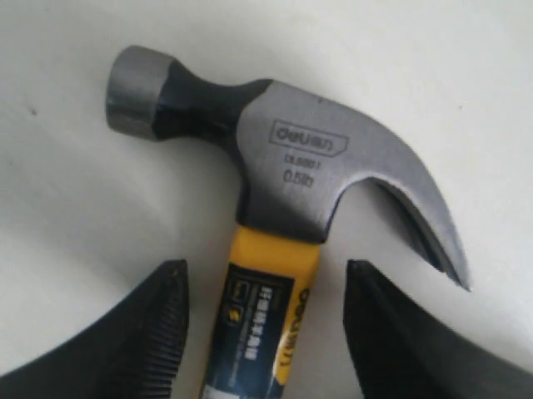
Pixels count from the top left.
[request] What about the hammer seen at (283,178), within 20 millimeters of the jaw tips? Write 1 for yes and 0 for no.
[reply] 0
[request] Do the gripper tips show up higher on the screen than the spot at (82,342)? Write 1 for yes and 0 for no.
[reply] 1
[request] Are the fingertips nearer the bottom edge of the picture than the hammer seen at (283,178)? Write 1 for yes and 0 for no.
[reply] 1
